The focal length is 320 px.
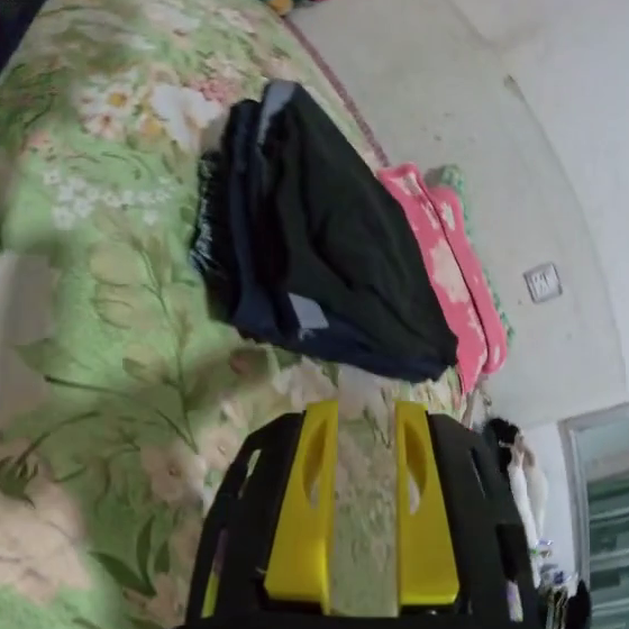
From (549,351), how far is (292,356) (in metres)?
0.866

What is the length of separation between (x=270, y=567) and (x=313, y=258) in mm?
183

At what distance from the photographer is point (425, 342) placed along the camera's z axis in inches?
13.80

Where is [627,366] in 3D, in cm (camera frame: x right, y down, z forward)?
(91.5, 8.7, 62.8)

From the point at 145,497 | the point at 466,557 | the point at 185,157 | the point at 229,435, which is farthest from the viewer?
the point at 185,157

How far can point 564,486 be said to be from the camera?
808 mm

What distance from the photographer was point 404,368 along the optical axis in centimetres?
35.5

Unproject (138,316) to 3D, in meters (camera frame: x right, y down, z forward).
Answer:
(-0.104, -0.004, 0.176)

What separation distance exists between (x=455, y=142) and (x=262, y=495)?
98.8 centimetres

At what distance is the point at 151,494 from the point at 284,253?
0.154 meters

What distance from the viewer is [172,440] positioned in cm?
15.9

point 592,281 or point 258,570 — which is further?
point 592,281

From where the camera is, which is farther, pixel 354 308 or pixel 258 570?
pixel 354 308

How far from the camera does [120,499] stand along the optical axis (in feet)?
0.401

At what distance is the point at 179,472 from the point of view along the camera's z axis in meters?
0.153

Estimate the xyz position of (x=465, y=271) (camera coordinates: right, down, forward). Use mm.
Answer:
(372, -124, 746)

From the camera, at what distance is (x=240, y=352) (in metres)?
0.225

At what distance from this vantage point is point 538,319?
772 millimetres

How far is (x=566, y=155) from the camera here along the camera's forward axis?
2.123 ft

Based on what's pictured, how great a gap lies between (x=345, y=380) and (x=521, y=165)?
2.707ft

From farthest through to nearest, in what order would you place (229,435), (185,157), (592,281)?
(592,281)
(185,157)
(229,435)

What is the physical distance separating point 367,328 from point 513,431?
2.555 feet

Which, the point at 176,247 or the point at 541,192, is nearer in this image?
the point at 176,247
